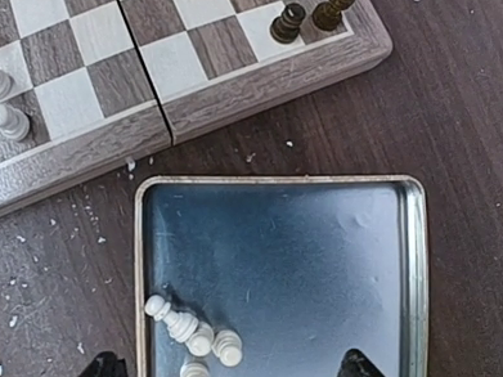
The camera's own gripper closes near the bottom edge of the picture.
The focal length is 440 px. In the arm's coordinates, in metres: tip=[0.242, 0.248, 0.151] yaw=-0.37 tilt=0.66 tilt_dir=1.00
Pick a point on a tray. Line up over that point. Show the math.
Tray: pixel (320, 260)
Going straight down, the gripper lands at: (191, 300)
Error right in the image ≈ 0.075 m
Error up in the image ≈ 0.019 m
Image right, in the arm's axes = (cos(yaw), sin(yaw)) = (cos(-0.37), sin(-0.37)) = (0.932, -0.362)
Image up, in the arm's axes = (-sin(yaw), cos(yaw)) = (0.362, 0.932)
Move = error right × image right + error up × image up = 0.075 × (0.932, -0.362) + 0.019 × (0.362, 0.932) = (0.077, -0.009) m
Target = tip + move = (0.242, 0.248) + (0.077, -0.009) = (0.319, 0.239) m
Distance to move = √(0.077² + (-0.009)²) = 0.078 m
Lined up before moving (within 0.02 m)? 0.078 ≥ 0.02, so no
